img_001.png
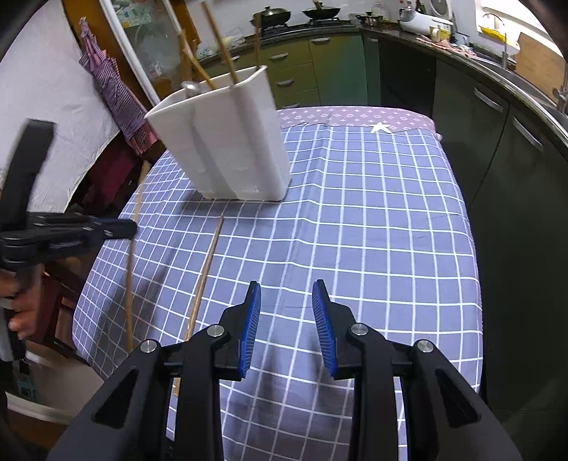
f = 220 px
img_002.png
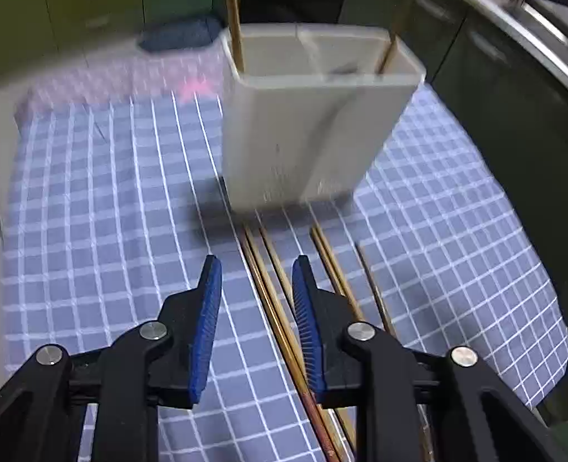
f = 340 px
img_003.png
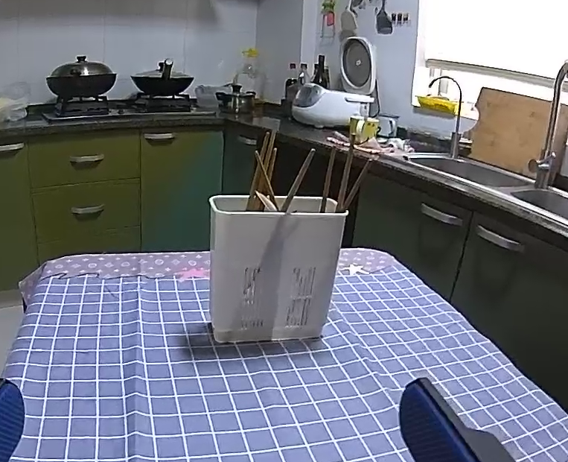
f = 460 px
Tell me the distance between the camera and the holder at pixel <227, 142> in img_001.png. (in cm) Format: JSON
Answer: {"estimate_cm": 21.0}
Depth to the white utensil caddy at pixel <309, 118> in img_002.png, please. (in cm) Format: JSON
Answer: {"estimate_cm": 22.5}
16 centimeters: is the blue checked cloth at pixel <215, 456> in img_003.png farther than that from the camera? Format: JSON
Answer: {"estimate": true}
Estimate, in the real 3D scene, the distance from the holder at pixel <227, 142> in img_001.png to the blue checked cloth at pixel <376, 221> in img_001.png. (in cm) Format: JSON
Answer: {"estimate_cm": 18.0}
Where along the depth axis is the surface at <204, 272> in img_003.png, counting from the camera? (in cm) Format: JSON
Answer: {"estimate_cm": 68.4}
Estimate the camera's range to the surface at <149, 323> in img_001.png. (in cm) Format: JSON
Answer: {"estimate_cm": 22.4}
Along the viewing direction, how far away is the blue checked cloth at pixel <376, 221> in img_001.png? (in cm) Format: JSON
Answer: {"estimate_cm": 23.3}
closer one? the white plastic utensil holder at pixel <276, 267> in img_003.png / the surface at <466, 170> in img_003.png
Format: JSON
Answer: {"estimate": "white plastic utensil holder at pixel <276, 267> in img_003.png"}
